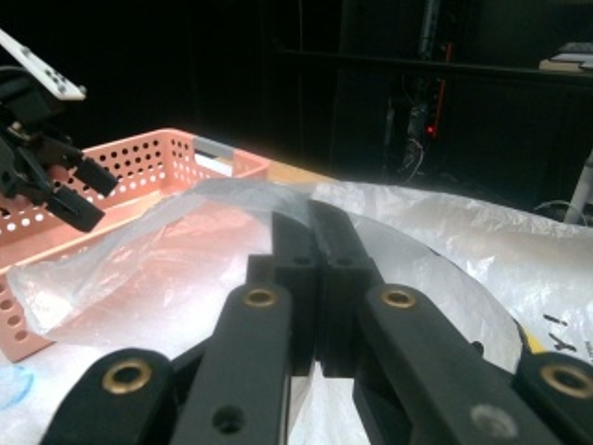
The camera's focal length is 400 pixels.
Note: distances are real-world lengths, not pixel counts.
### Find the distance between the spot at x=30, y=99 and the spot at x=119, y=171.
21.6 cm

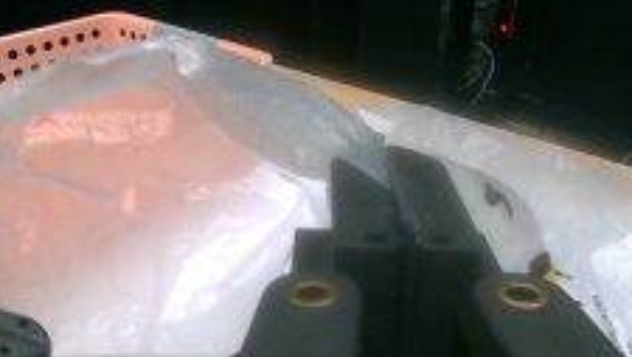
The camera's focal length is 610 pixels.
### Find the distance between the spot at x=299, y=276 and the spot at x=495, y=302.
2.4 cm

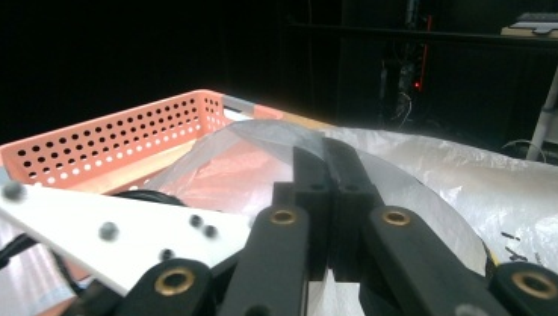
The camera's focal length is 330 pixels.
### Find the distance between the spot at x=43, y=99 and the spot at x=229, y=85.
70.0 cm

